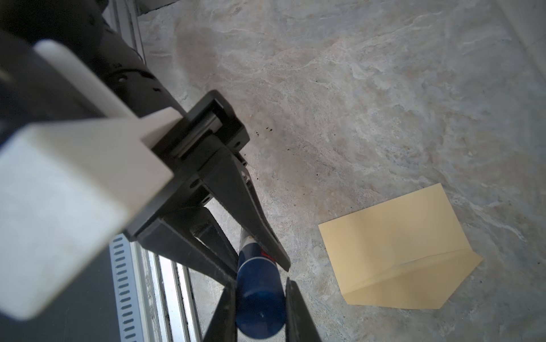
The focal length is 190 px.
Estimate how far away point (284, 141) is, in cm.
36.8
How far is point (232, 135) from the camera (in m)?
0.13
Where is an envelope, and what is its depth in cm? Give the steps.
Pixel: (392, 248)
Endpoints: (337, 280), (465, 236)
Size in the image = sqrt((465 - 337)^2 + (280 - 236)^2) = 135 px
Actual size ≈ 22.2 cm
Distance = focal length * actual size / size in the image = 190 * 22.2 / 135 = 31.2 cm
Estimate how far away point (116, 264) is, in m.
0.35
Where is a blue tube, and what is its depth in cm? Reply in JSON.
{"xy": [259, 295], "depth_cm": 8.6}
